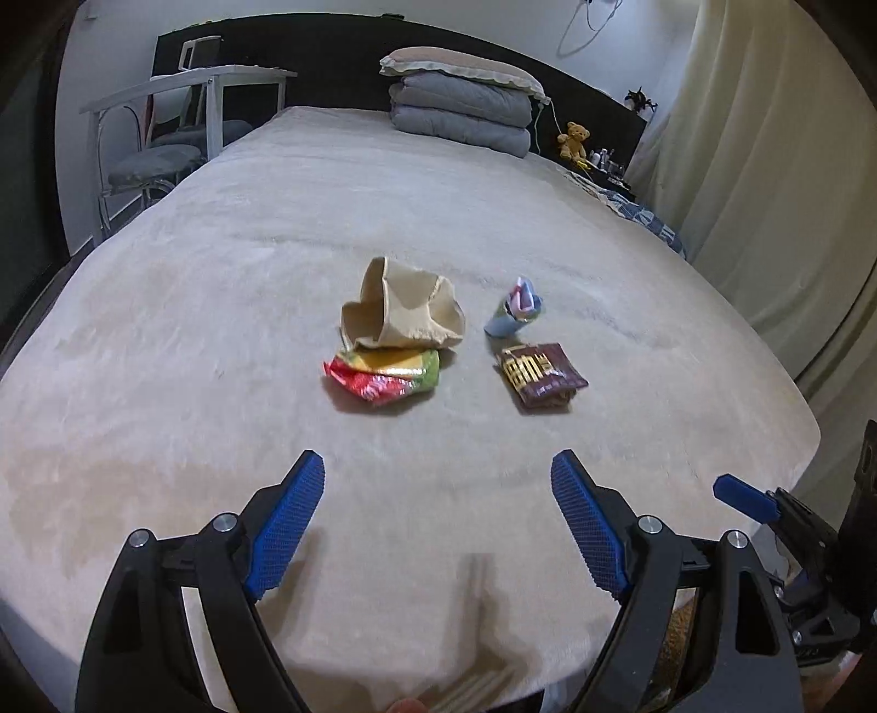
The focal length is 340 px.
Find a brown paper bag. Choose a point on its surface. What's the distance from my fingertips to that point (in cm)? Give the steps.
Where the fingertips would meet: at (439, 455), depth: about 13.1 cm
Brown paper bag: at (406, 307), depth: about 21.3 cm
Forward = object depth - fingertip depth = 21.3 - 13.1 = 8.2 cm
Right of the fingertips: about -2.1 cm
Down from the fingertips: about -7.2 cm
Total distance = sqrt(forward^2 + right^2 + down^2) = sqrt(8.2^2 + (-2.1)^2 + (-7.2)^2) = 11.1 cm
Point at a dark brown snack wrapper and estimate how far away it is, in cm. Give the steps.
Location: (540, 372)
Edge pixels: (524, 345), (563, 405)
Span in pixels = sqrt((563 - 524)^2 + (405 - 345)^2) = 72 px
Physical span: about 5.5 cm
Distance from the camera = focal length * physical span / span in pixels = 340 * 5.5 / 72 = 26.0 cm
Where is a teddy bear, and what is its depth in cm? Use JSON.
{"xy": [570, 142], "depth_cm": 158.0}
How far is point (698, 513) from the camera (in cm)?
22.0
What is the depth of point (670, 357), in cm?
34.8
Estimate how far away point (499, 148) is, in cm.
120.9
